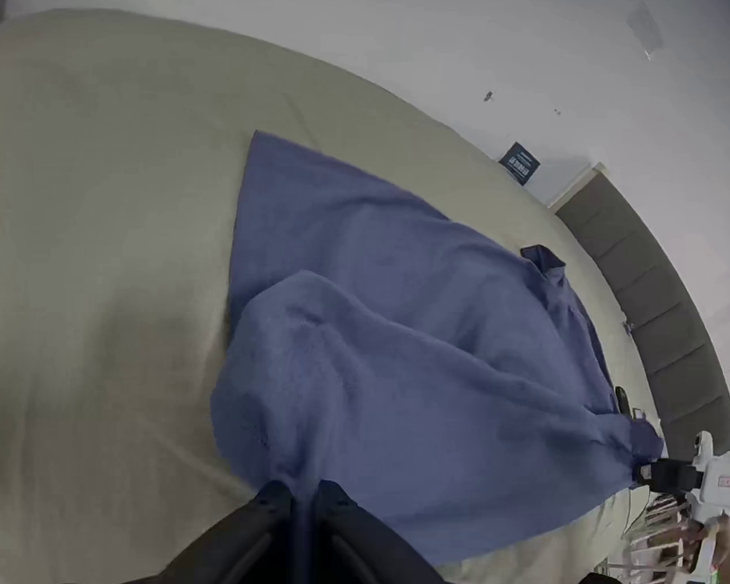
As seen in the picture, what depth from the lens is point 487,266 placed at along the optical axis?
34.0cm

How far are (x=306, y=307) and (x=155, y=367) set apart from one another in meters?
0.08

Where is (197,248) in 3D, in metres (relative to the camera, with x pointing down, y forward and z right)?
(-0.028, 0.170, -0.095)

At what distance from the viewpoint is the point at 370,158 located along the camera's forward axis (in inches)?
15.15

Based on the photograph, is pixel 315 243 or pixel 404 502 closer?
pixel 404 502

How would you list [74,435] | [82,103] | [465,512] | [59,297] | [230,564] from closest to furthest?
[230,564] < [74,435] < [59,297] < [465,512] < [82,103]

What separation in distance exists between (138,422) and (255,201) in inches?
6.60

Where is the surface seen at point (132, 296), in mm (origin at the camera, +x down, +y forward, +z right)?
(-2, 131, -113)

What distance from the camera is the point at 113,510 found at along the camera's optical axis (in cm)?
7.5

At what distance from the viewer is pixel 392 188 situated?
1.059 ft

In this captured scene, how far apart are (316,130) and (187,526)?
15.46 inches

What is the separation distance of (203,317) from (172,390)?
42 millimetres

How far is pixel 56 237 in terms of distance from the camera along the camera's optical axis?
121mm

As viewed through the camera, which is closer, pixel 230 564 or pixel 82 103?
pixel 230 564

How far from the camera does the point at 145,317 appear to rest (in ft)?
0.42

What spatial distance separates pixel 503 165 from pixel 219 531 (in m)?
1.42

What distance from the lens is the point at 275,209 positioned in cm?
22.5

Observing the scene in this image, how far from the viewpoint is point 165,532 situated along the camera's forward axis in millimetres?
82

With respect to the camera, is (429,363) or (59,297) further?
(429,363)

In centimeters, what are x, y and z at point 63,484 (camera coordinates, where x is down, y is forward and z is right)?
(6.9, 6.8, -11.2)

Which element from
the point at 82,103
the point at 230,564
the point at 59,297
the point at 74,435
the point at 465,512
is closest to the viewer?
the point at 230,564

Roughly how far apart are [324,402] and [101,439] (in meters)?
0.10

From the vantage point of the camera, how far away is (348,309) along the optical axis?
0.583ft
